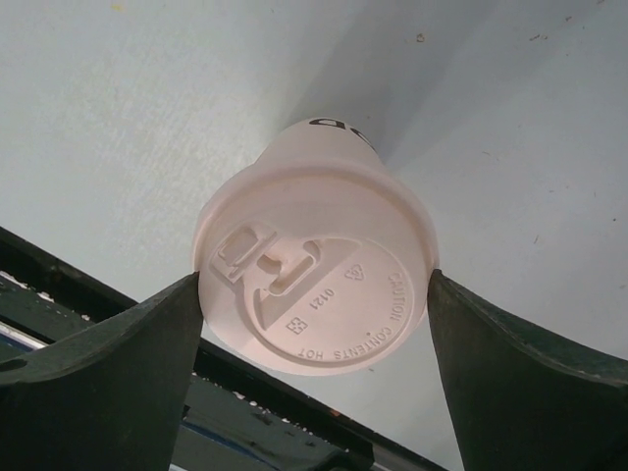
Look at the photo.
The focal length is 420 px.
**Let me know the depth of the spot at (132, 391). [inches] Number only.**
3.7

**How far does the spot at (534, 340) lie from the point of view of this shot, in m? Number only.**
0.088

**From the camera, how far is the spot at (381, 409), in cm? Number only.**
35.3

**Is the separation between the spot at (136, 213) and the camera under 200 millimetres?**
no

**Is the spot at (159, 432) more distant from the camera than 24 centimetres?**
no

